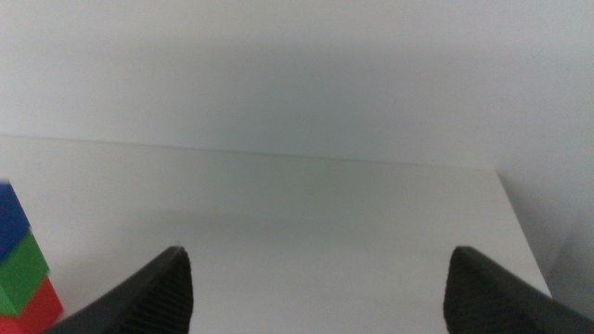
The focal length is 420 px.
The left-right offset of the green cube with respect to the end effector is 227mm left.
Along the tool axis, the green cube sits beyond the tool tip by 189mm.
